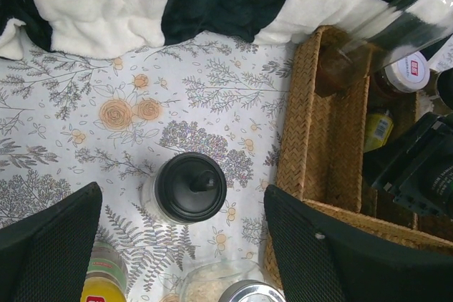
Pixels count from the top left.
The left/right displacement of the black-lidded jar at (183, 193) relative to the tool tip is 2 millimeters left.
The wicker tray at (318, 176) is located 342 millimeters from the end effector's fingertips.
